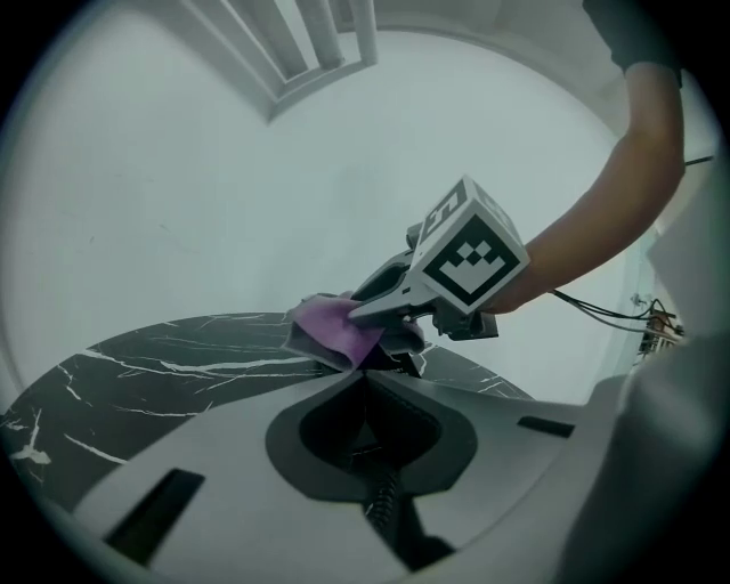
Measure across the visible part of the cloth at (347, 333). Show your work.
Real size ≈ 16.3 cm
Edge pixels: (290, 311), (399, 353)
Size in pixels = √((399 − 290)² + (353 − 311)²) = 117 px
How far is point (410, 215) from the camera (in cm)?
62.2
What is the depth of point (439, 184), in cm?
58.0
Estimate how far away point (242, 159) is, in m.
0.557
